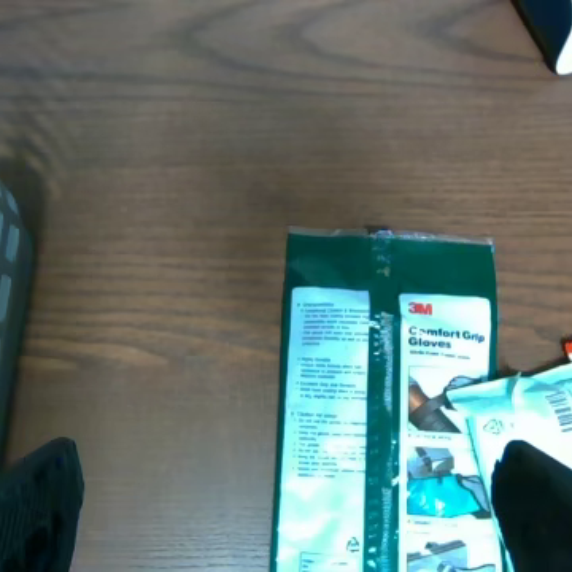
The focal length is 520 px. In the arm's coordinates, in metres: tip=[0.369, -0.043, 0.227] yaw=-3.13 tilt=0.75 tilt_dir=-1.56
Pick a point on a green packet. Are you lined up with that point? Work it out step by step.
Green packet: pixel (391, 315)
Going straight down, the gripper lands at: (281, 449)
Error right in the picture ≈ 0.070 m
Error up in the picture ≈ 0.082 m
Picture right, in the arm's axes = (cos(yaw), sin(yaw)) = (cos(-3.13), sin(-3.13)) = (-1.000, -0.012)
Picture up, in the arm's axes = (-sin(yaw), cos(yaw)) = (0.012, -1.000)
Move = error right * picture right + error up * picture up = 0.070 * (-1.000, -0.012) + 0.082 * (0.012, -1.000) = (-0.069, -0.083) m
New position = tip + move = (0.369, -0.043) + (-0.069, -0.083) = (0.300, -0.126) m
Distance to move = sqrt((-0.069)^2 + (-0.083)^2) = 0.108 m
Lined up (within 0.02 m)? 0.108 >= 0.02, so no
